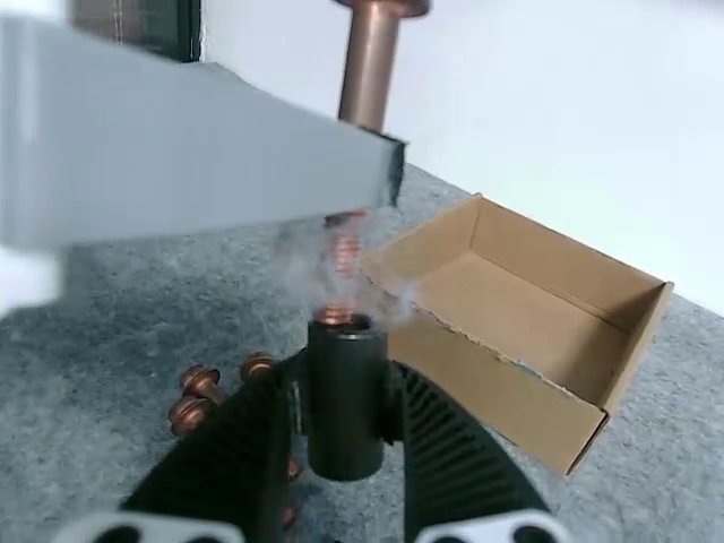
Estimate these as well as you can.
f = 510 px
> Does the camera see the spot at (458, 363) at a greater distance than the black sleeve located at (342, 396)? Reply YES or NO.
YES
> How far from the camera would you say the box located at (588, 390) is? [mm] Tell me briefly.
The box located at (588, 390) sits about 306 mm away.
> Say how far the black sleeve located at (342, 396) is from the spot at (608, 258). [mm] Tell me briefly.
Just about 293 mm.
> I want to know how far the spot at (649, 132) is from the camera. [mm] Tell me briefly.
Somewhere near 401 mm.
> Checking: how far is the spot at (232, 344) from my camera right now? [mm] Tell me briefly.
Roughly 285 mm.
